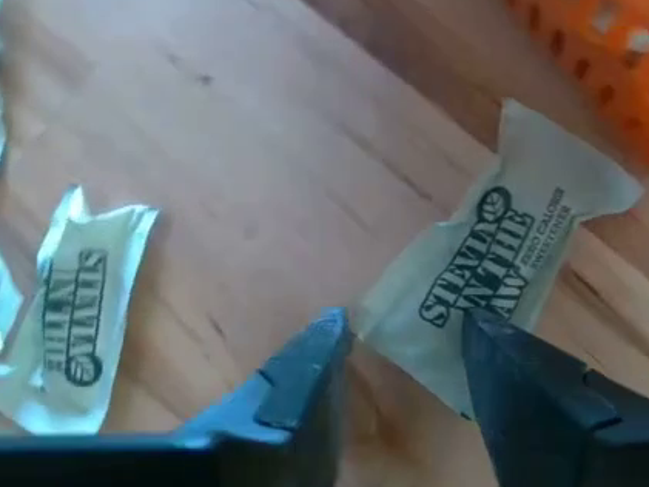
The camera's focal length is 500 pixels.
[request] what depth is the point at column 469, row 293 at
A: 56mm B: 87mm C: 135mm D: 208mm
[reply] B: 87mm
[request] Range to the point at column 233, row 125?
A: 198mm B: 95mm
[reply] B: 95mm
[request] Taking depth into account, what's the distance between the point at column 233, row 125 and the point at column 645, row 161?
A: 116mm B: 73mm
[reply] B: 73mm
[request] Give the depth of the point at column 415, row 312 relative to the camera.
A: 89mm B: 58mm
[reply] A: 89mm
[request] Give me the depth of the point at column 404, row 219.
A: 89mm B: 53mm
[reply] A: 89mm
